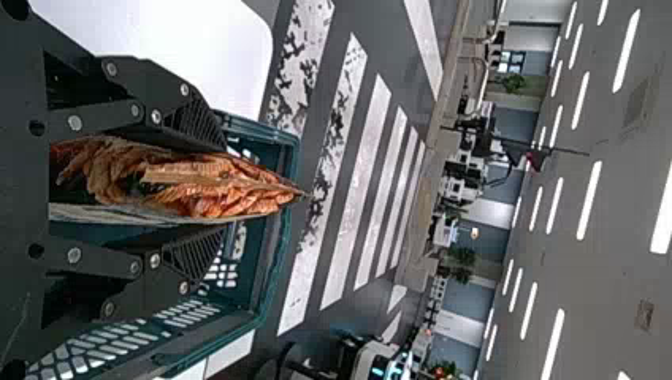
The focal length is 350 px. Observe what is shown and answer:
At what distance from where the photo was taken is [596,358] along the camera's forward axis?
149.91 inches

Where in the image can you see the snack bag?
[230,190]

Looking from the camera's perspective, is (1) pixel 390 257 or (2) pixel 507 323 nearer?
(1) pixel 390 257

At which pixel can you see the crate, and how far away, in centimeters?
[274, 266], 35.3 centimeters

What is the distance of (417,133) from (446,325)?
10521 mm

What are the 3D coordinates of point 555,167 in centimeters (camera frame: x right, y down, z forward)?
(532.8, -52.0, 829.1)

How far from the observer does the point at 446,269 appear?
13.707 m

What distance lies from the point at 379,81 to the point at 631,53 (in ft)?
15.089

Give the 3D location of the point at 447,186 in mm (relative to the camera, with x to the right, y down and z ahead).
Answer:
(2814, -60, 8672)

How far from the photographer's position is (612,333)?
357.6cm

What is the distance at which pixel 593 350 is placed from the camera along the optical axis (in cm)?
390.9

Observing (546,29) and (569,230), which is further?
(546,29)

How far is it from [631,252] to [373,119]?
309.7 cm

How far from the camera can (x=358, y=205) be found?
3472 mm

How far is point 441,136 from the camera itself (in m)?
6.343

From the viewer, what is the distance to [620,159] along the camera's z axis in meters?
4.537

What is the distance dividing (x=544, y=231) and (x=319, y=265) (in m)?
7.006

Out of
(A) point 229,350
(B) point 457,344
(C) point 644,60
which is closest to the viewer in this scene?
(A) point 229,350

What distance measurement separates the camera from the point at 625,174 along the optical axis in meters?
4.268
